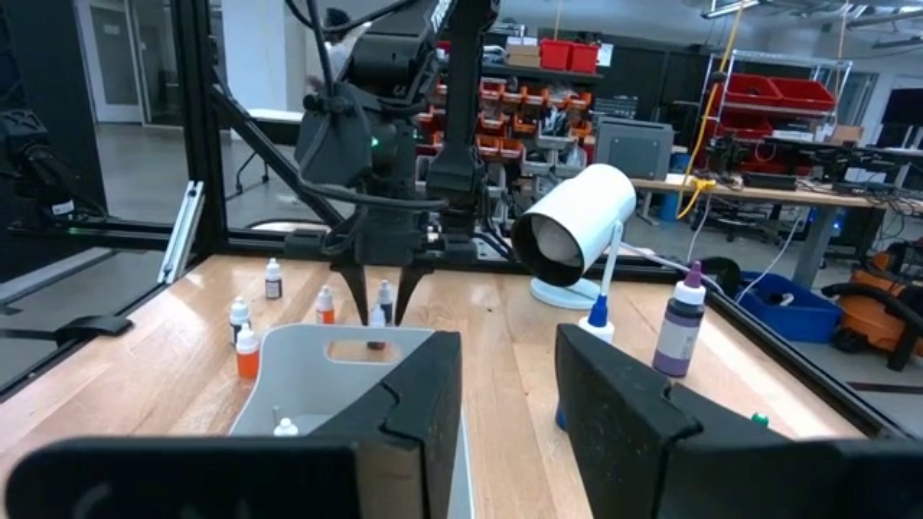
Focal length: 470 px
<question>Which is closer to the tips of the gripper's fingers, the orange bottle near column 248, row 345 or the grey tray near column 312, row 384?</question>
<answer>The grey tray</answer>
<question>Gripper needs to line up with the small bottle near column 684, row 315. Right or left?</question>
<answer>Right</answer>
